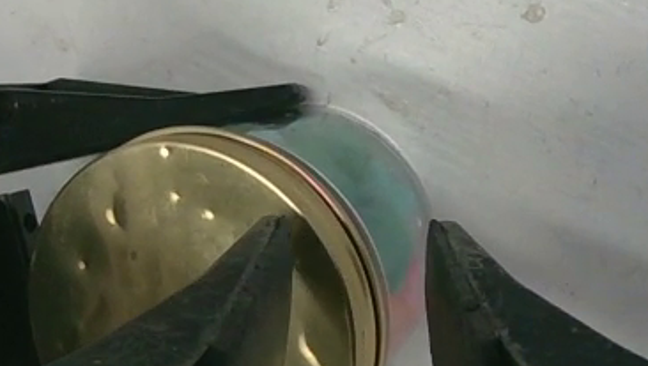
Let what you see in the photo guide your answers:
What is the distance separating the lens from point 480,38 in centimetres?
19.9

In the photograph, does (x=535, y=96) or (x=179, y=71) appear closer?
(x=535, y=96)

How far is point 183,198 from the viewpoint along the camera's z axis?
16.1 centimetres

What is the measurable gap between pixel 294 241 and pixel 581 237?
0.087m

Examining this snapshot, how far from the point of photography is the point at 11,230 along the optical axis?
212 mm

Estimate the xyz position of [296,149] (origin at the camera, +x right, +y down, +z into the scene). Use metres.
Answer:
(-0.006, -0.007, 0.167)

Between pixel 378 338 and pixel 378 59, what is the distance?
3.26 inches

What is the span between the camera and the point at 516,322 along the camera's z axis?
3.64 inches

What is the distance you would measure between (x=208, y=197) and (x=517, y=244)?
91mm

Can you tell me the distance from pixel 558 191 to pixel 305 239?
81mm

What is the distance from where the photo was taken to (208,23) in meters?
0.226

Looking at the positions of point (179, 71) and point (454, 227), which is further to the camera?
point (179, 71)

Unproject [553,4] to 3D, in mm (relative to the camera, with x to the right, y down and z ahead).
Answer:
(59, -46, 191)

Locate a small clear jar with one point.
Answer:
[378,183]

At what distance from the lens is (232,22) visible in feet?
0.733

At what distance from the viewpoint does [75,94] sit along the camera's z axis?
0.180 metres

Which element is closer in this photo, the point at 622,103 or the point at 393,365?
the point at 622,103

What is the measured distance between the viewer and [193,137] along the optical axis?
161 millimetres
